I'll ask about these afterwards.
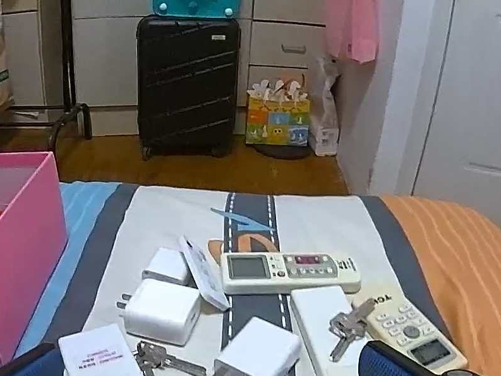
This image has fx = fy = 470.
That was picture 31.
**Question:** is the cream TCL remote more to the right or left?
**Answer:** right

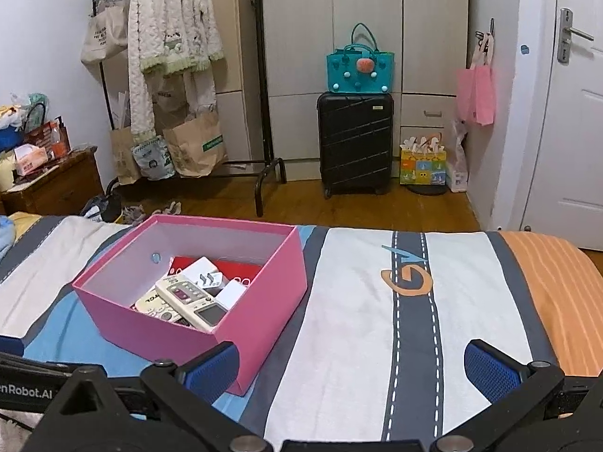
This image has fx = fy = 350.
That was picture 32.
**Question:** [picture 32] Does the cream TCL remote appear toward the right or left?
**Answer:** left

